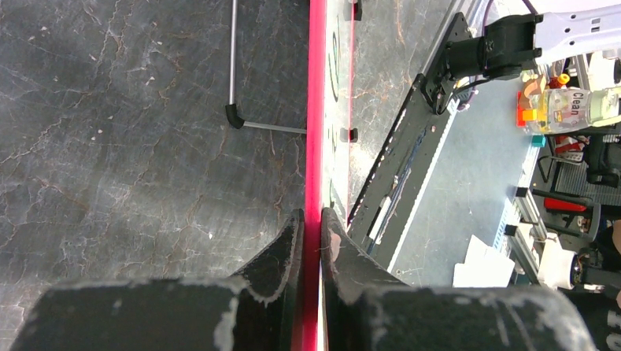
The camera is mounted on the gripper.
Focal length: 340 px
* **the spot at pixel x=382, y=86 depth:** 19 inches
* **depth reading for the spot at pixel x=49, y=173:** 10 inches
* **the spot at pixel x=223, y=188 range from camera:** 13 inches
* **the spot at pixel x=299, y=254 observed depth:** 4 inches
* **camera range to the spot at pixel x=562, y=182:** 144 inches
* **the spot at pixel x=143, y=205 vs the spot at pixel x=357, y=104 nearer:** The spot at pixel x=143, y=205
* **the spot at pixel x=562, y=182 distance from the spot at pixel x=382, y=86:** 164 inches
